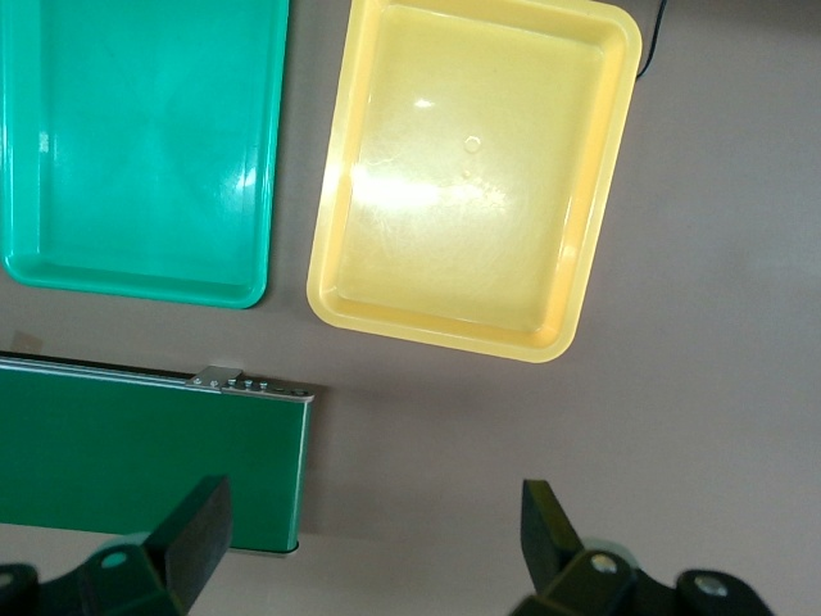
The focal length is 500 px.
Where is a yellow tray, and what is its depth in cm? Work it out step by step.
Pixel: (480, 116)
Edges: (330, 143), (609, 189)
Apparent span = sqrt((609 - 330)**2 + (189 - 143)**2) = 283 px
True span ~ 26.3 cm
Depth = focal length * true span / apparent span = 500 * 26.3 / 283 = 46.5 cm
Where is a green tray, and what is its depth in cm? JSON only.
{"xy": [141, 105], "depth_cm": 47.3}
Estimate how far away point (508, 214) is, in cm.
49.3
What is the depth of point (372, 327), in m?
0.485
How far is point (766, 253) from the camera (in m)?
0.504
